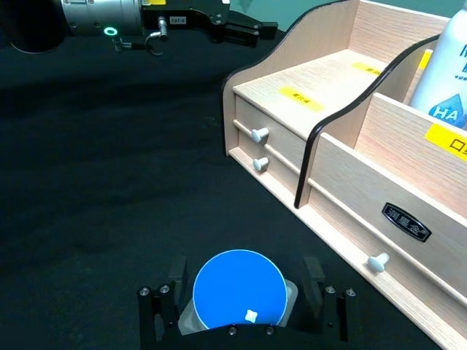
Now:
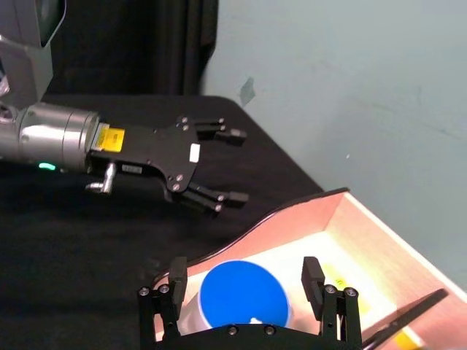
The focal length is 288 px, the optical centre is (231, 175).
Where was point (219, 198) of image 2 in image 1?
[255, 27]
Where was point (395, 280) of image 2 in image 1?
hidden
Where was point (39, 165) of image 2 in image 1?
[104, 30]
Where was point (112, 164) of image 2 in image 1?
[161, 17]
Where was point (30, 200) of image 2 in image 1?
[91, 101]
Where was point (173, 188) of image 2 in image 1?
[216, 22]
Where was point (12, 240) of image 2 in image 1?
[91, 124]
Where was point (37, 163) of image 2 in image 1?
[103, 27]
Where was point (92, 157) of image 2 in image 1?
[144, 12]
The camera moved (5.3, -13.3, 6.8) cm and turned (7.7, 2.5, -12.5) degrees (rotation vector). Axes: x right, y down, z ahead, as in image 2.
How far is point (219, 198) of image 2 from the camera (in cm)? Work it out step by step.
Same point in image 1: (255, 27)
Lens distortion: small
With the camera's turn undone = (255, 27) rotated by (-7.7, -2.5, 12.5) degrees = (267, 80)
Shift in y = 80 − 198 = -118 px
Pixels from centre = 80 − 175 = -95 px
Depth = (focal length × move down − pixels from centre × move ahead) / shift = (288 × (-13.3) − (-95) × 6.8) / (-118) = (-3830.4 − (-646)) / (-118) = -3184.4 / (-118) = 27.0 cm
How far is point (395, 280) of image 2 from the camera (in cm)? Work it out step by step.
Same point in image 1: hidden, so can't triangulate
Depth ≈ 23.8 cm
